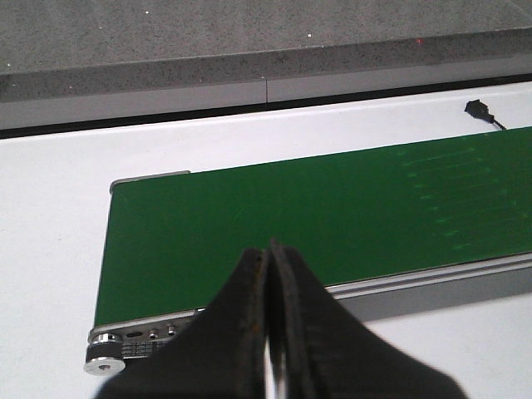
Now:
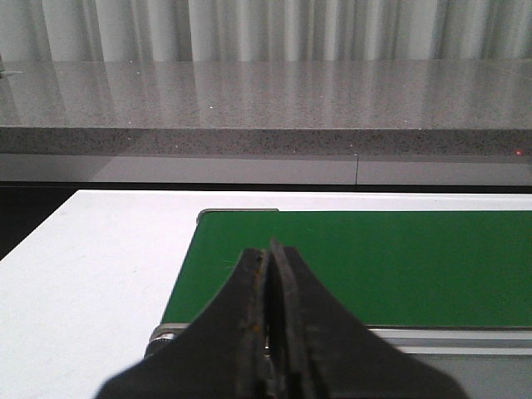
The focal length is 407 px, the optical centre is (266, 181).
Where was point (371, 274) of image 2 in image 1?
[276, 237]
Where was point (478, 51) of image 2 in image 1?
out of view
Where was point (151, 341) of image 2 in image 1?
[90, 345]
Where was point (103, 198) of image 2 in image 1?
[4, 151]
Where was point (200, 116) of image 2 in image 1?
[90, 46]
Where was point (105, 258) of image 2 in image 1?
[25, 229]
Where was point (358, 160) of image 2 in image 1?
[266, 80]
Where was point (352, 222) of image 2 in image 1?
[259, 177]
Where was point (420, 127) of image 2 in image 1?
[322, 44]
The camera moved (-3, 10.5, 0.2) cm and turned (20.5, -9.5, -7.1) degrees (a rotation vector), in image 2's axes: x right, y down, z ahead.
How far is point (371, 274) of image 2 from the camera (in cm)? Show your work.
In image 1: (276, 237)
Lens distortion: small
Without the rotation = (276, 237) rotated by (-20.5, 9.5, 7.1) degrees = (333, 409)
Disparity in y = 409 − 274 = 135 px
Pixels from centre = 409 − 181 = 228 px
Depth = (focal length × move down − pixels from centre × move ahead) ÷ disparity = (407 × 10.5 − 228 × 0.2) ÷ 135 = (4273.5 − 45.6) ÷ 135 = 4227.9 ÷ 135 = 31.3 cm
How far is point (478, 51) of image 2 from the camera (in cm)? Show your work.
In image 1: out of view, so can't triangulate
Depth by eye ≈ 99.2 cm
